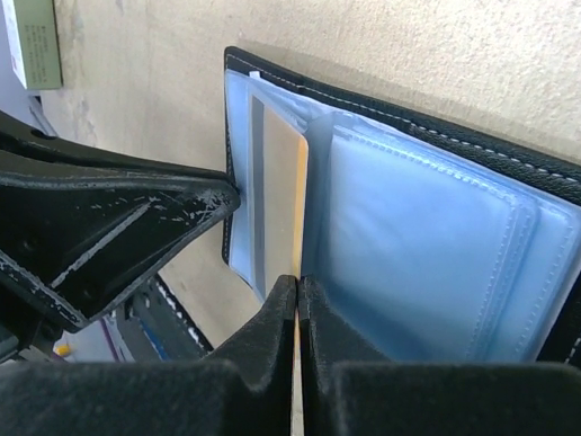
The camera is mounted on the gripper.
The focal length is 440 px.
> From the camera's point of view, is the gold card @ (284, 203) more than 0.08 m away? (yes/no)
yes
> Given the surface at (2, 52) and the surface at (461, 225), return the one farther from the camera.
the surface at (2, 52)
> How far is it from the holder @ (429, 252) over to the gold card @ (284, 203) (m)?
approximately 0.06 m
